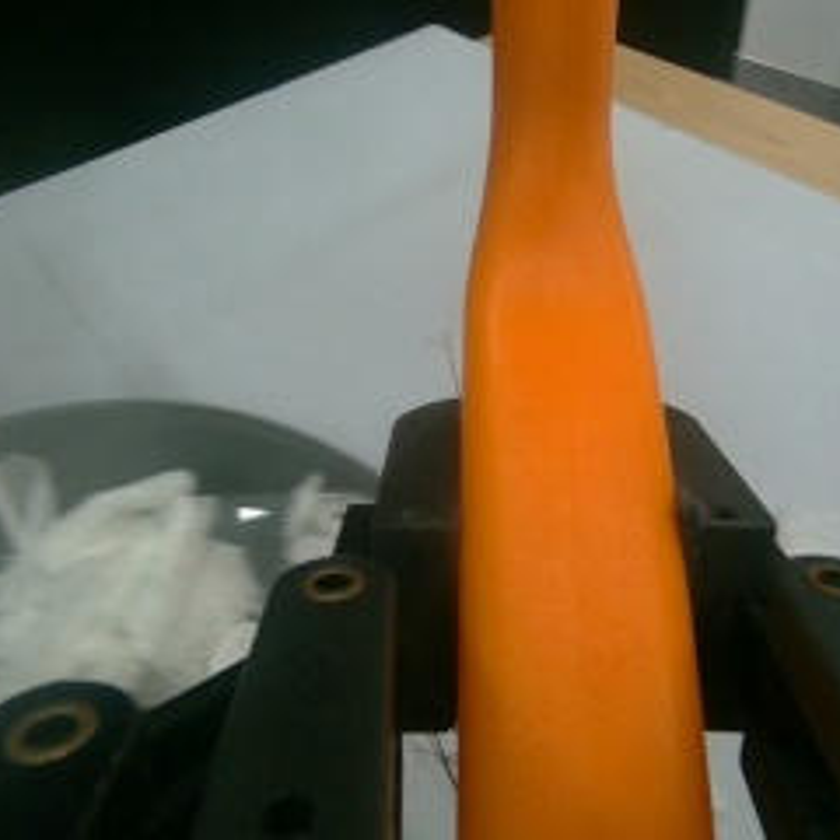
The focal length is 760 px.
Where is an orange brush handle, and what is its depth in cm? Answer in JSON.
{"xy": [582, 726], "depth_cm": 6.7}
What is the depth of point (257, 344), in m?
0.30
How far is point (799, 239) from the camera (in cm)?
33.0
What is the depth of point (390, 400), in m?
0.28
